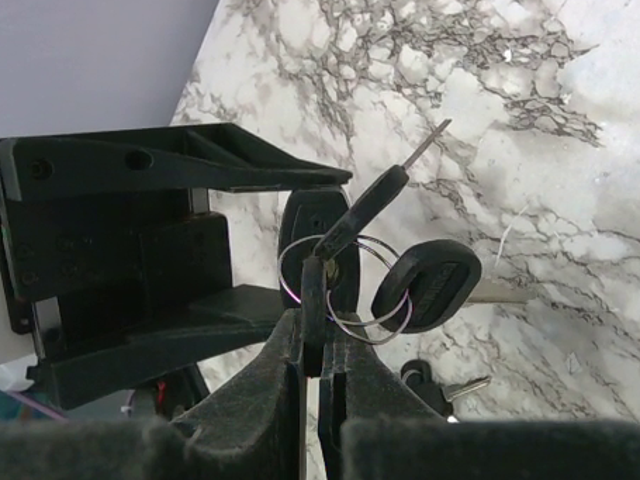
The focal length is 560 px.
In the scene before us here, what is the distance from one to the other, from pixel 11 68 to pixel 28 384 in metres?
0.38

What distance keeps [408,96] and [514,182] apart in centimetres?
12.0

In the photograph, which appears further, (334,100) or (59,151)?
(334,100)

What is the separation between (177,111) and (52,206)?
55.4 centimetres

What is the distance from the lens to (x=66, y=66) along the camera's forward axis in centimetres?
70.0

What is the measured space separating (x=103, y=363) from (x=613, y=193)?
25.4cm

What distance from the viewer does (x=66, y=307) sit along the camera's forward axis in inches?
8.91

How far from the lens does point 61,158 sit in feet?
0.65

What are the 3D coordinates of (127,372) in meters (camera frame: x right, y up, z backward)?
(-0.077, -0.053, -0.224)

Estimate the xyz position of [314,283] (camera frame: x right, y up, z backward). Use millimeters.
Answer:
(-1, -10, -131)

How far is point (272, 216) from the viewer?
522 millimetres

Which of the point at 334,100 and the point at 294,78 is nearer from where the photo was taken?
the point at 334,100

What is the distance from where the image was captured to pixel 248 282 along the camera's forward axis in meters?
0.54

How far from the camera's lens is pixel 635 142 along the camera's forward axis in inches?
10.78

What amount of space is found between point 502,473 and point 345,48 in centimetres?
48.1

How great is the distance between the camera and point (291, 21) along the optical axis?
55.3 cm

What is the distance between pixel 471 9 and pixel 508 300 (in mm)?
201

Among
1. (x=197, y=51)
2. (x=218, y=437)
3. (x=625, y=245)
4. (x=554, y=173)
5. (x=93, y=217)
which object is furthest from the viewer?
(x=197, y=51)

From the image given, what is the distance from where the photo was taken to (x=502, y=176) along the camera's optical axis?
1.089ft

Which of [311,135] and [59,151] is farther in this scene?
[311,135]

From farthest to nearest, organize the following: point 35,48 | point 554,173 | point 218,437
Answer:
point 35,48 → point 554,173 → point 218,437

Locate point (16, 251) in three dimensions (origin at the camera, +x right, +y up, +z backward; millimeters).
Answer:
(-110, -4, -204)

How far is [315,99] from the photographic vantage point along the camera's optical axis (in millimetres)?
500
